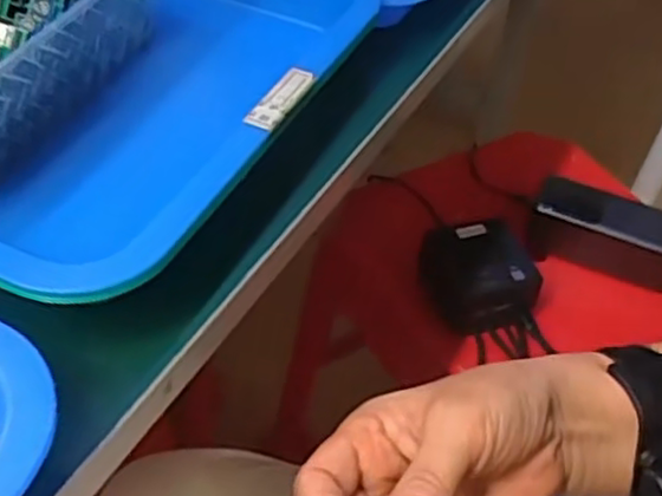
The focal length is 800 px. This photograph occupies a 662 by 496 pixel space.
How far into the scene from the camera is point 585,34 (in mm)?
1350

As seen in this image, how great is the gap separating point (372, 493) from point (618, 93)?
136.3 cm

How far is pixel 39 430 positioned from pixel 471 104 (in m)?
1.26

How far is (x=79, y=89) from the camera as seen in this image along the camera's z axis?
1.245ft

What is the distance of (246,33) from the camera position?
0.45 m

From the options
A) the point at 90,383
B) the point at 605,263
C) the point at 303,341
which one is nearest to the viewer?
the point at 90,383

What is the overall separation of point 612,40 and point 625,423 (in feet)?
3.87

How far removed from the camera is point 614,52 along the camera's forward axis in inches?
55.46

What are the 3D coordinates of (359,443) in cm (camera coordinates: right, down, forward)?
(1.1, 7.7, 31.5)

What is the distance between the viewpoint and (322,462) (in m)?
0.30

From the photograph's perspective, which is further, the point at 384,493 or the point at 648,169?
the point at 648,169

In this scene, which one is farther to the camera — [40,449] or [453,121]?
[453,121]

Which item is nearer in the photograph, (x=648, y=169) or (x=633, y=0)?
(x=648, y=169)

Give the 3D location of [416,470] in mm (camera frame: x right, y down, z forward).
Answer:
(32, 82, 294)

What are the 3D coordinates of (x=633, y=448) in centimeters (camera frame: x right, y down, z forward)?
(13.0, 8.6, 34.1)

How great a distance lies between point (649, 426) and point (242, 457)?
0.30 m

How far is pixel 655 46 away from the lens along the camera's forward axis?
1.41 meters

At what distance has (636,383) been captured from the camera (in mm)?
352

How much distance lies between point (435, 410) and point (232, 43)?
243 millimetres

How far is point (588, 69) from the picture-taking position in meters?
1.44

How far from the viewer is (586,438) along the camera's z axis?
13.47 inches

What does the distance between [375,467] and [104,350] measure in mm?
113

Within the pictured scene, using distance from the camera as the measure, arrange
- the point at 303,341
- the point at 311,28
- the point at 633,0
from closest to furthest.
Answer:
the point at 311,28 < the point at 303,341 < the point at 633,0
